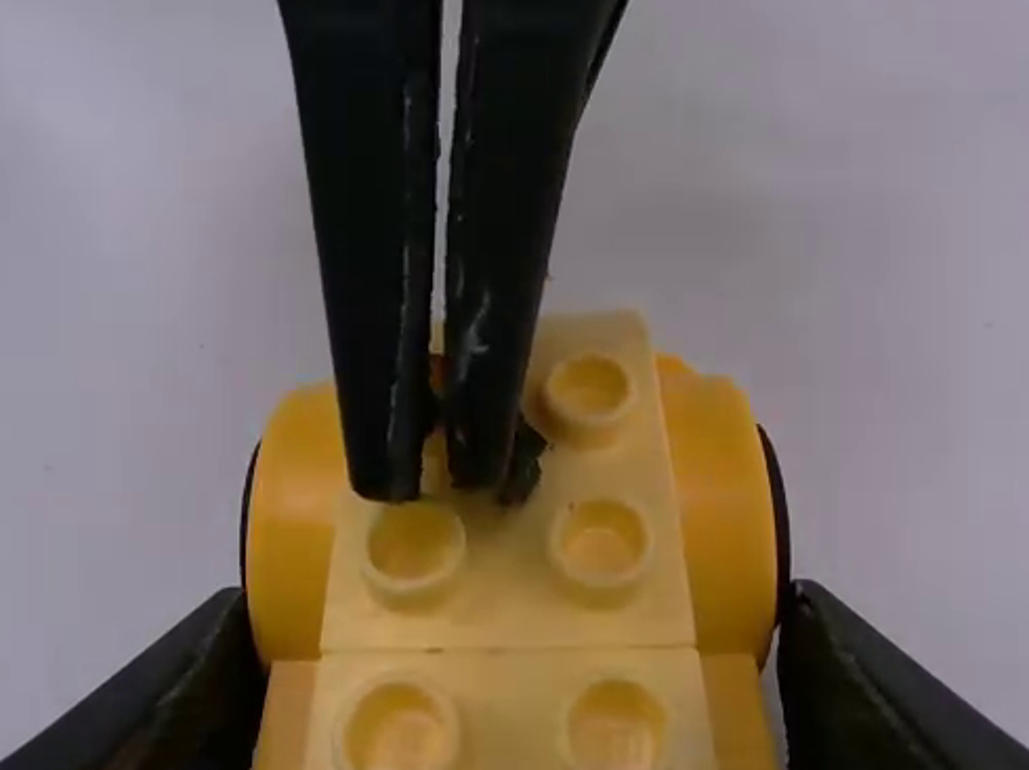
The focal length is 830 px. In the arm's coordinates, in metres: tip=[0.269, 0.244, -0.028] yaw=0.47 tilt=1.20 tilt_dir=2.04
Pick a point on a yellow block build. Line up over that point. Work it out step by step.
Yellow block build: at (509, 630)
Going straight down, the gripper lands at: (523, 634)
Error right in the image ≈ -0.001 m
Error up in the image ≈ -0.011 m
Image right, in the arm's axes = (cos(yaw), sin(yaw)) = (cos(0.47), sin(0.47)) = (0.892, 0.453)
Image up, in the arm's axes = (-sin(yaw), cos(yaw)) = (-0.453, 0.892)
Move = error right × image right + error up × image up = -0.001 × (0.892, 0.453) + (-0.011) × (-0.453, 0.892) = (0.004, -0.010) m
New position = tip + move = (0.269, 0.244) + (0.004, -0.010) = (0.273, 0.234) m
Distance to move = √(0.004² + (-0.010)²) = 0.011 m
Lined up already (within 0.02 m)? 0.011 < 0.02, so yes
